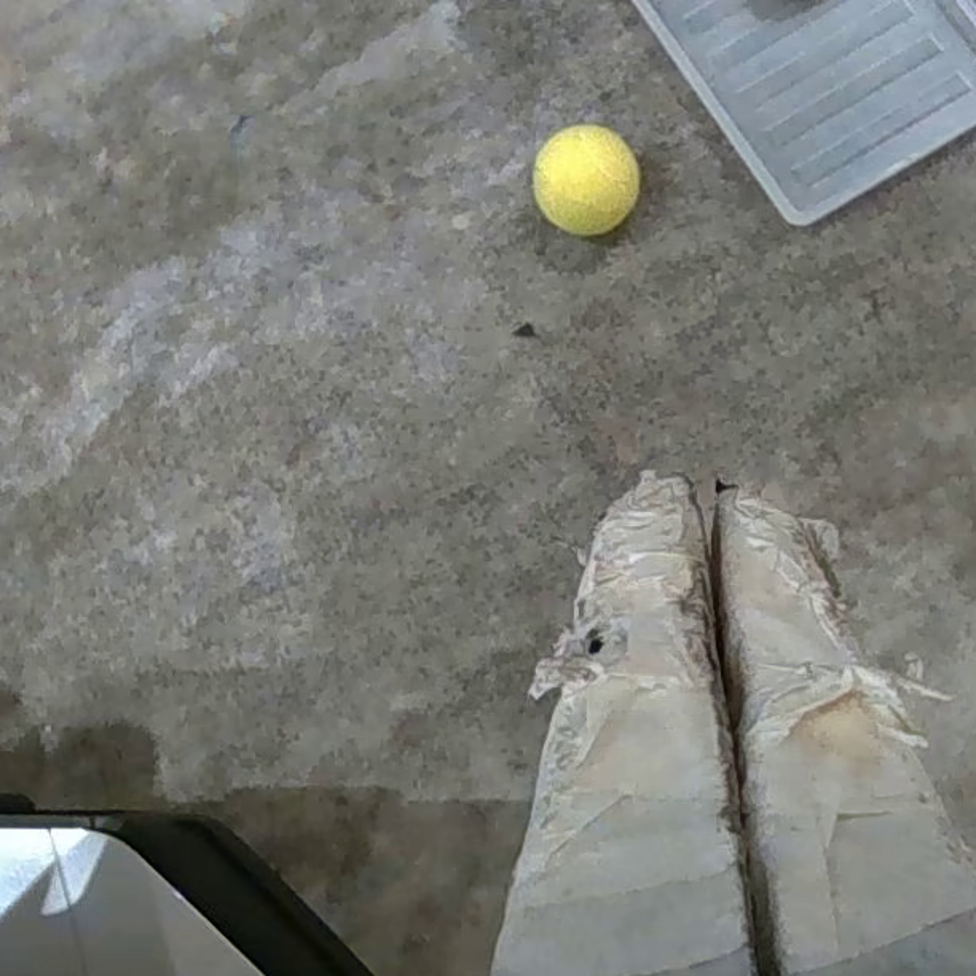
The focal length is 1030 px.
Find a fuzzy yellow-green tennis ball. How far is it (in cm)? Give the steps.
Location: (587, 173)
Edges: (586, 125), (586, 235)
Size in pixels = 235 - 125 = 110 px
True size ~ 6.4 cm
Distance from the camera = focal length * true size / size in pixels = 1030 * 6.4 / 110 = 59.9 cm
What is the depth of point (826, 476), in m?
0.636
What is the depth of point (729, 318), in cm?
65.5
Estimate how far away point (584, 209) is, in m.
0.626
